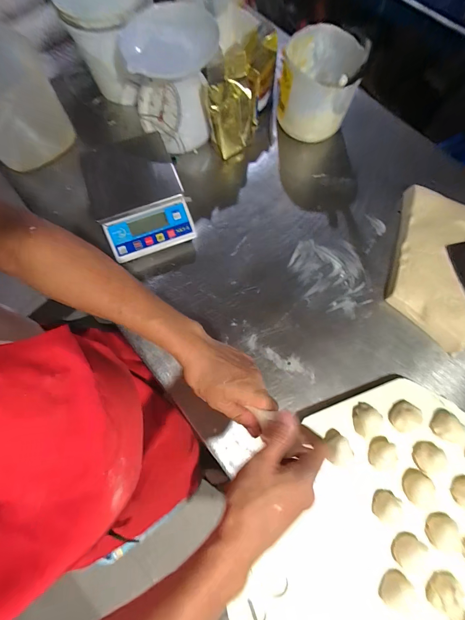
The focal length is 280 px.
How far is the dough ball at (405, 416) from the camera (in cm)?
47.6
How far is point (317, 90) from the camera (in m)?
0.550
